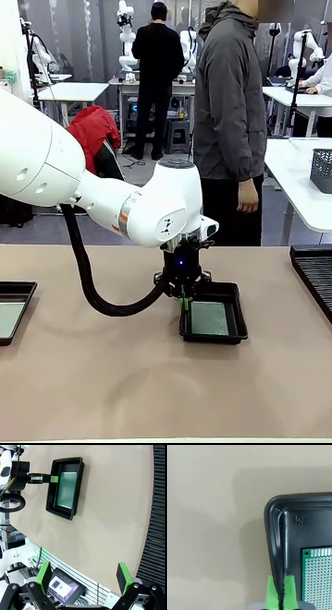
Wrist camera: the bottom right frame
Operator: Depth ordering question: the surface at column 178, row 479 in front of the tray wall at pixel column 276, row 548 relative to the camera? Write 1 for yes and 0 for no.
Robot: 0
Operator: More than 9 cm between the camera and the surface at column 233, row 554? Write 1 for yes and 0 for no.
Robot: 1
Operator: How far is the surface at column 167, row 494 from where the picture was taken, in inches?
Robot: 5.9
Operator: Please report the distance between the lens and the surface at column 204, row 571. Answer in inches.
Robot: 6.6
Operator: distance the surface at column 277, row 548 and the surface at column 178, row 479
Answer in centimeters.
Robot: 8.1
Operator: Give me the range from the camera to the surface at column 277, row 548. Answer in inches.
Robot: 4.7
